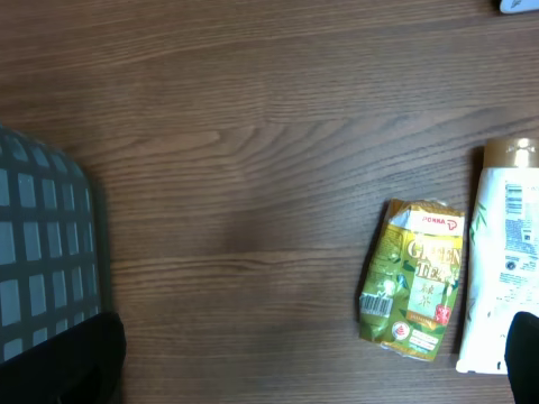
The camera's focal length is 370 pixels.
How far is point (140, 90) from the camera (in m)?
0.37
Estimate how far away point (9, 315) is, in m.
0.22
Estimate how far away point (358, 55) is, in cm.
36.2
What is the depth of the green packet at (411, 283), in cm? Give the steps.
True size ≈ 12.8 cm
Opposite edges: (391, 350), (437, 203)
Apparent size = √((437 − 391)² + (350 − 203)²) = 154 px
Depth = focal length × true size / apparent size = 370 × 12.8 / 154 = 30.8 cm
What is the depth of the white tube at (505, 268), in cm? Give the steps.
True size ≈ 20.4 cm
Opposite edges: (495, 373), (518, 139)
Apparent size = √((518 − 495)² + (373 − 139)²) = 235 px
Depth = focal length × true size / apparent size = 370 × 20.4 / 235 = 32.1 cm
